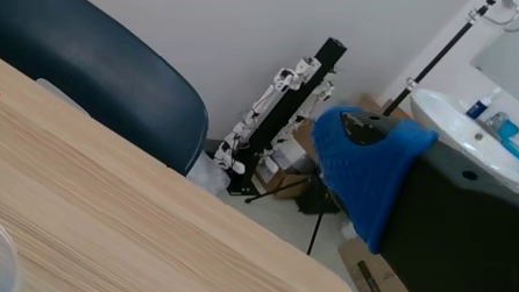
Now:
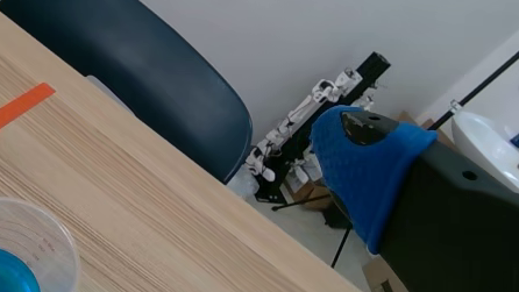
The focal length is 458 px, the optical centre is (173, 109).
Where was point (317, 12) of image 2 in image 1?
[270, 1]
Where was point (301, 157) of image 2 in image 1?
[270, 147]
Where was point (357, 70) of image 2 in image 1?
[316, 56]
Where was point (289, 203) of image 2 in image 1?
[261, 193]
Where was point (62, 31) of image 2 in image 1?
[5, 35]
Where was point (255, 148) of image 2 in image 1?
[222, 142]
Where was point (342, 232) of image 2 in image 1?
[315, 217]
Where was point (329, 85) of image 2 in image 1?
[290, 73]
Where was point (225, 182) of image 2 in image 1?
[186, 174]
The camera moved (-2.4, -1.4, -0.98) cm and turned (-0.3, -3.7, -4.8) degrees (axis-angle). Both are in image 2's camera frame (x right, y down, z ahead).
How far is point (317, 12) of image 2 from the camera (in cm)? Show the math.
Same point in image 1: (270, 1)
Lens distortion: small
With the camera's turn undone = (270, 1) rotated by (0.3, 3.7, 4.8) degrees = (311, 7)
Disparity in x = 311 - 317 = -6 px, too small to triangulate
Estimated depth ≈ 158.6 cm
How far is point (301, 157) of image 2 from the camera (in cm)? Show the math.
Same point in image 1: (270, 147)
Lens distortion: small
With the camera's turn undone = (270, 147) rotated by (0.3, 3.7, 4.8) degrees = (298, 155)
Disparity in x = 298 - 301 = -3 px, too small to triangulate
Estimated depth ≈ 207.5 cm
